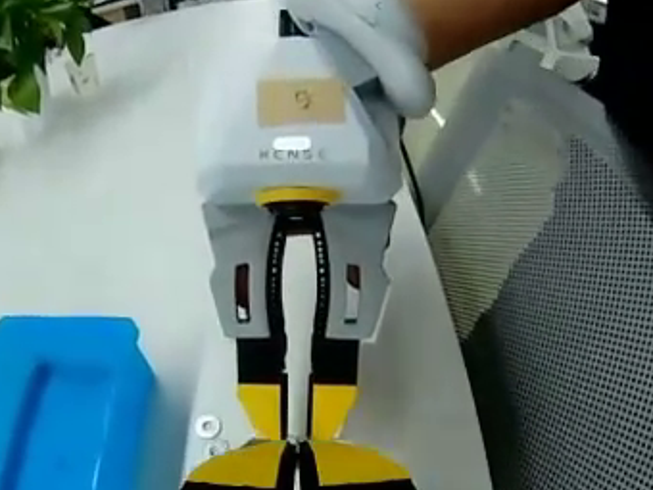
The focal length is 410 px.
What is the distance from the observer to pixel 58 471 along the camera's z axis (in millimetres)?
187

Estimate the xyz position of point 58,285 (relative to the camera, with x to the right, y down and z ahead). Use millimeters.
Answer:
(-243, 35, 311)

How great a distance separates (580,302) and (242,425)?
8.85 inches

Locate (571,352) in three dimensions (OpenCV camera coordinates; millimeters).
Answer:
(154, 65, 214)

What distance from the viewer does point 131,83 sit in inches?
28.17

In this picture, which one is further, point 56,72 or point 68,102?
point 56,72

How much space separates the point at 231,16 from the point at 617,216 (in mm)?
1328

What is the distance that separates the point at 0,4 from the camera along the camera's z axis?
1.265 feet

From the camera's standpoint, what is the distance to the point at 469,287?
0.355 m

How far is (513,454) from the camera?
0.225m

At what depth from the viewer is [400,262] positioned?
0.325 m

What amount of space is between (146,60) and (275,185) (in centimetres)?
91.4

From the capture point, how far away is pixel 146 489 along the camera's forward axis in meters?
0.190

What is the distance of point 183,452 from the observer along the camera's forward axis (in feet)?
0.689

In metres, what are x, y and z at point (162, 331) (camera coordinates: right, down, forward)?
(-0.120, 0.063, 0.277)

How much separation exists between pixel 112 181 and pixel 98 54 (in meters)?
0.872

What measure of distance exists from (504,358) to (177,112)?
547mm

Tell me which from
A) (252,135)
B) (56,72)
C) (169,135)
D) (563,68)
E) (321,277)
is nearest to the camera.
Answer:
(252,135)

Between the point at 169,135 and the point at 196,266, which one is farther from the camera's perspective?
the point at 169,135

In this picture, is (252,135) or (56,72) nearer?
(252,135)

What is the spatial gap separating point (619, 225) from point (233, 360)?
0.876ft

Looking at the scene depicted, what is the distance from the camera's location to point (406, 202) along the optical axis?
0.382m

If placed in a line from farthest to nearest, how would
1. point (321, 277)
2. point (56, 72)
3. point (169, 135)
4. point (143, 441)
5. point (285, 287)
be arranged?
point (56, 72) > point (169, 135) > point (285, 287) > point (143, 441) > point (321, 277)
